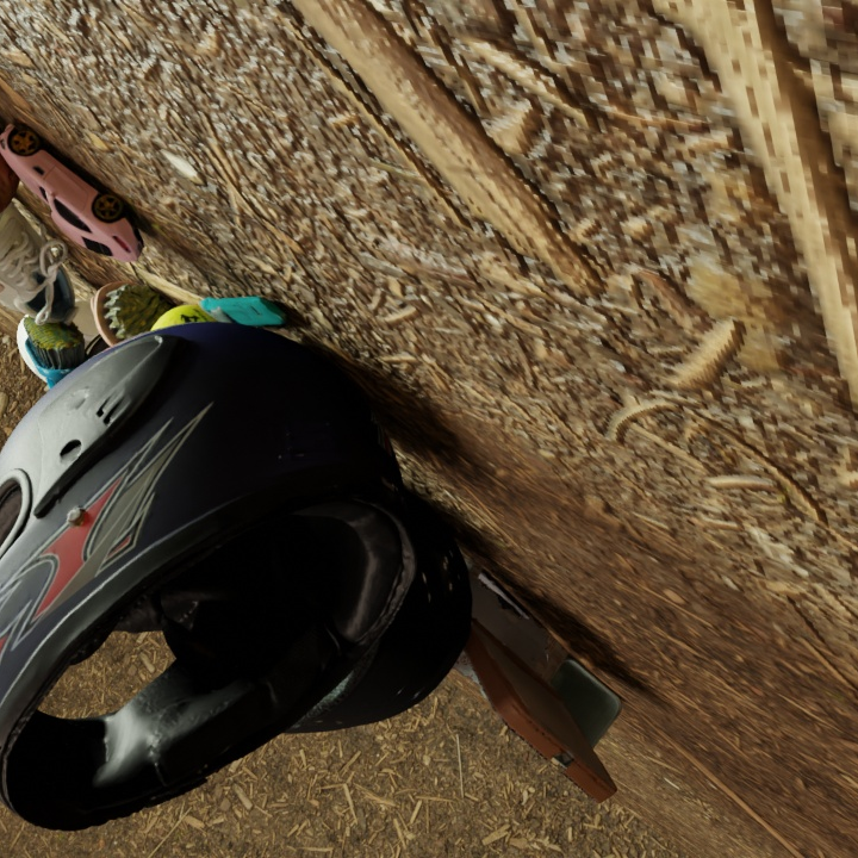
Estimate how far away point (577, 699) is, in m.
1.094
